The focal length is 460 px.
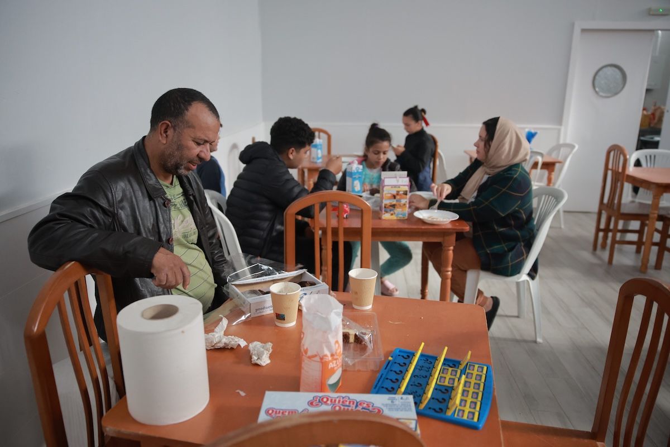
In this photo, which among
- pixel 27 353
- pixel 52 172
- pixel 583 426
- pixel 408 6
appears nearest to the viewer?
pixel 27 353

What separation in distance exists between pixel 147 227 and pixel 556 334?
2223mm

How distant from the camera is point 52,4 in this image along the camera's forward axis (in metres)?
1.50

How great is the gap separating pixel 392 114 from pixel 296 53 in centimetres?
128

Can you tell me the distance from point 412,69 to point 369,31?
626 millimetres

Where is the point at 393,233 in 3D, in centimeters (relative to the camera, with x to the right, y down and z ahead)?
(28, 5, 219)

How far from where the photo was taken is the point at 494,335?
2547mm

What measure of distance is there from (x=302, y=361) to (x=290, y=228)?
823mm

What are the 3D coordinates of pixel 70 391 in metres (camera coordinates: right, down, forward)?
(-0.69, 0.44, 1.20)

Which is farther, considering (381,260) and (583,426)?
(381,260)

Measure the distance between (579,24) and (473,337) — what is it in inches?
196

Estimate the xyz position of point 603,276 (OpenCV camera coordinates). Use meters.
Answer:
(1.96, 0.39, 3.40)

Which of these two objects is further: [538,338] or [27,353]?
[538,338]

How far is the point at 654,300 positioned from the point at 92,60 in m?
1.93

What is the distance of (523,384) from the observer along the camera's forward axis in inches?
83.2

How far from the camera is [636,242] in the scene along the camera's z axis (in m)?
3.67

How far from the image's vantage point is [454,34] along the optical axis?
5.05 meters

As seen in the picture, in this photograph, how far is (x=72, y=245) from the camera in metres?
1.05

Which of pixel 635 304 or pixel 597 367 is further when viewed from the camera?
pixel 635 304

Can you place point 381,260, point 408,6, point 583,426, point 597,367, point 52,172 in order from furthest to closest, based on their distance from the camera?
point 408,6 → point 381,260 → point 597,367 → point 583,426 → point 52,172

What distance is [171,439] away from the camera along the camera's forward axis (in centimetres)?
77

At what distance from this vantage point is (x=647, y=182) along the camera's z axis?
335 cm

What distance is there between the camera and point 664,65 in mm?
7039
